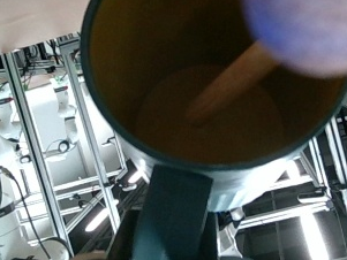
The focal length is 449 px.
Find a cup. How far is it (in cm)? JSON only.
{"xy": [159, 68], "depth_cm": 19.7}
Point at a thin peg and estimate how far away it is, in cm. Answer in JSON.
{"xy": [229, 85], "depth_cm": 15.0}
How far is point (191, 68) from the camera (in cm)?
20.9
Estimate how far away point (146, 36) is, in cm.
17.3
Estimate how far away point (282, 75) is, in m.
0.18
